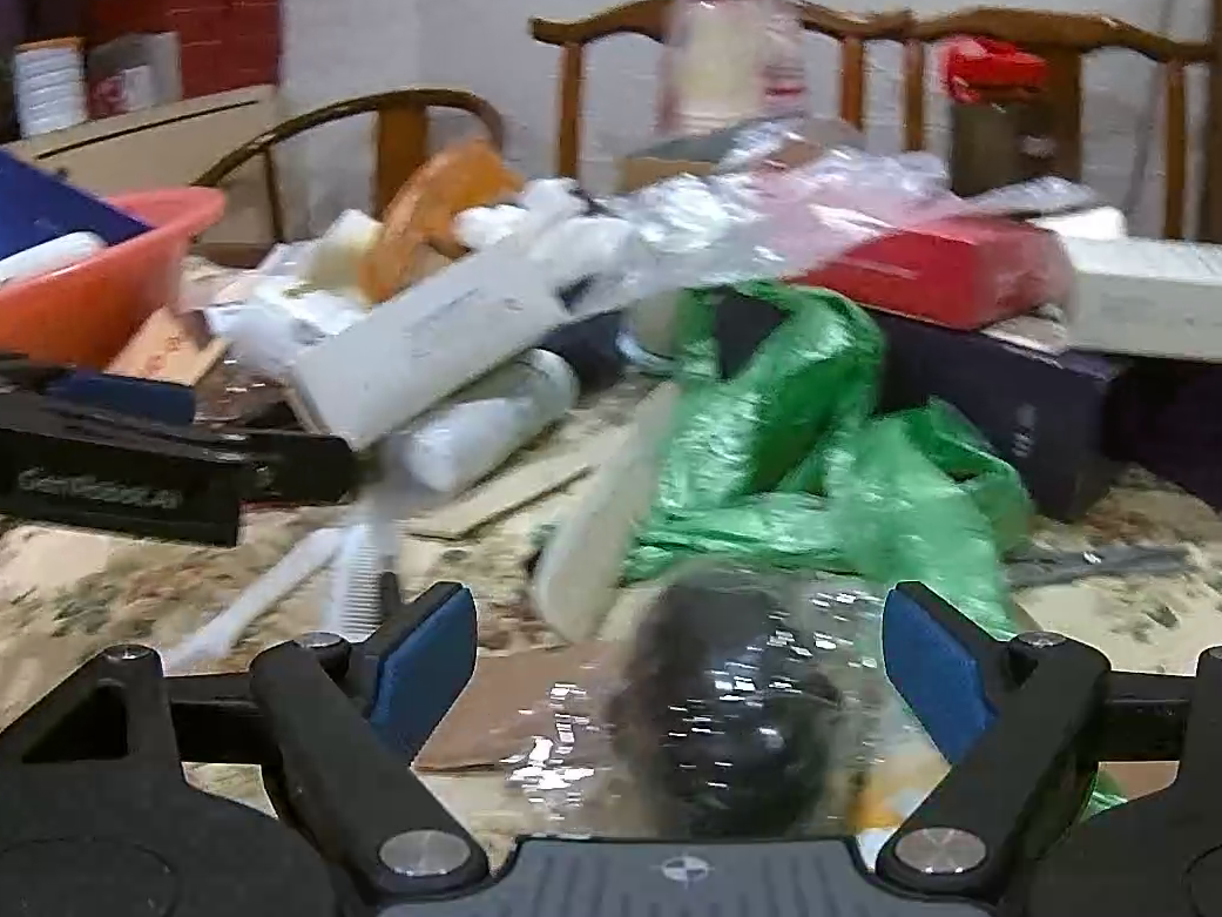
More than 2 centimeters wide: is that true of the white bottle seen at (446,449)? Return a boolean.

True

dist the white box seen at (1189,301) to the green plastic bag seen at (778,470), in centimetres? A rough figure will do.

The distance is about 16 centimeters.

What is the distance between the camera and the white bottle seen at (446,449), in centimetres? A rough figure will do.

Roughly 33 centimeters.

